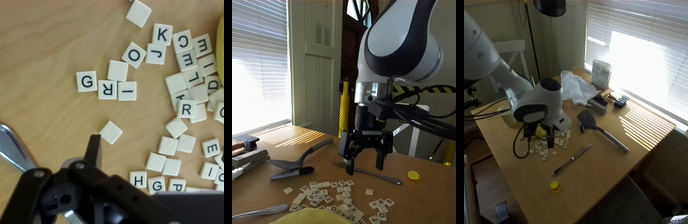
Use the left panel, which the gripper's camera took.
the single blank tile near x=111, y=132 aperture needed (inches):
0.8
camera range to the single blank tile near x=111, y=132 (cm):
24.2
